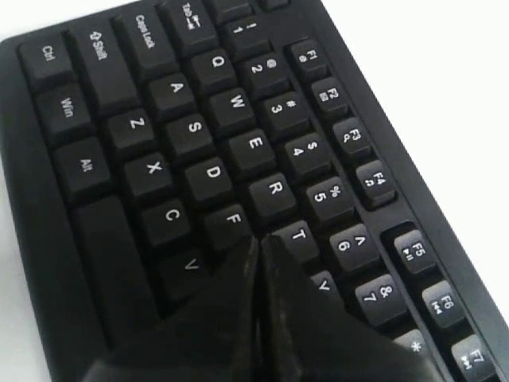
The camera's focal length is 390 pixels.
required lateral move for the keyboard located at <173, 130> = left
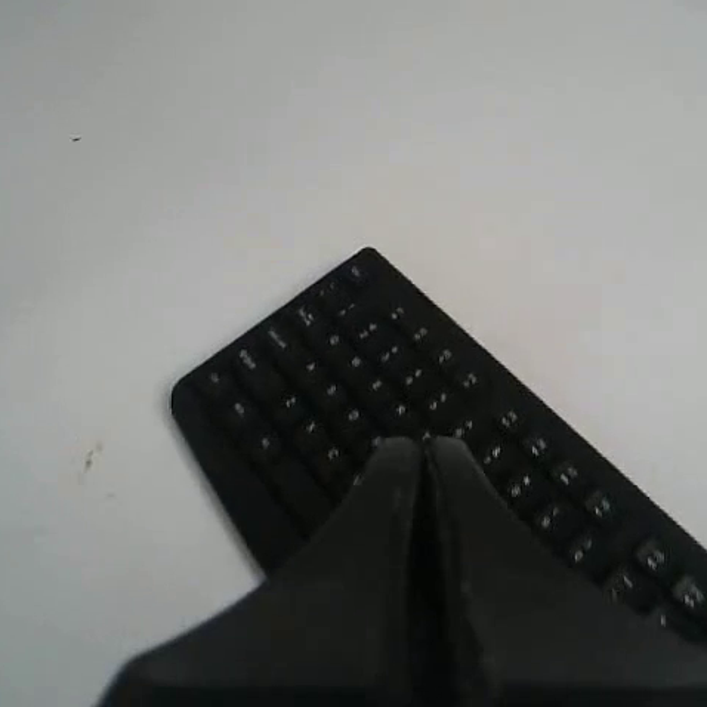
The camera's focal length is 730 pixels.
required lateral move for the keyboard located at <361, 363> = left
